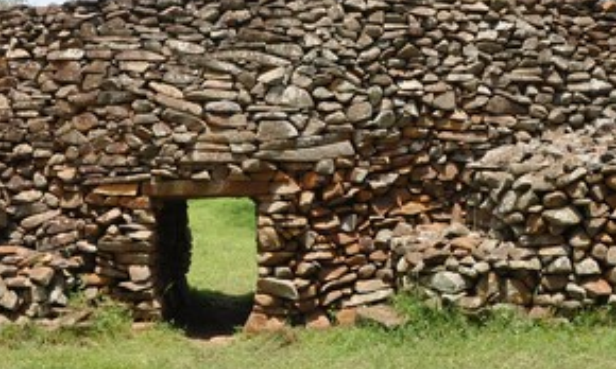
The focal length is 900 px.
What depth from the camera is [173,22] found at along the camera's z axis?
836 cm

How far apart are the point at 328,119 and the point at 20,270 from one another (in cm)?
298

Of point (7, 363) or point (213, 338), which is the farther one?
point (213, 338)

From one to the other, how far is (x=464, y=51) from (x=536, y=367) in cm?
343

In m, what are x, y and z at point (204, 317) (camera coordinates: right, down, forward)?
(-1.07, 1.37, 9.39)

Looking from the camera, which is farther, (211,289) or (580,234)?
(211,289)

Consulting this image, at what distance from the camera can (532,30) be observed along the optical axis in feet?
28.7

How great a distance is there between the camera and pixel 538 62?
8703 mm

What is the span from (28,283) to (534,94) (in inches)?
194

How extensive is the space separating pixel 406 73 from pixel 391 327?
246 centimetres

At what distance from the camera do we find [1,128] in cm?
849

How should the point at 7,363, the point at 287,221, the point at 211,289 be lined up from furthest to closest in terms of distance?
the point at 211,289 → the point at 287,221 → the point at 7,363

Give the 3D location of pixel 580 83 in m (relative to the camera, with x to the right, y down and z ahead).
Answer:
(2.58, -0.97, 8.78)

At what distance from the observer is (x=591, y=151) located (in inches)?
304

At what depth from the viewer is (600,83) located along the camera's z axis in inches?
346

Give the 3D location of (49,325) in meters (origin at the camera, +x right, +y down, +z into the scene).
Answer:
(-2.12, 1.16, 7.32)

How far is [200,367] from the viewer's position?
6710 millimetres

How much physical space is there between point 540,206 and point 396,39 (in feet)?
7.06

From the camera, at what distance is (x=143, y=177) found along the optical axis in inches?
315

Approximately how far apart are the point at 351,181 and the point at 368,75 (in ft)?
3.31

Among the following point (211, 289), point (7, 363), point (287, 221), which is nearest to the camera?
point (7, 363)

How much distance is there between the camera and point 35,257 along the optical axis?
7707mm

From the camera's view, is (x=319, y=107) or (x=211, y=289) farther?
(x=211, y=289)
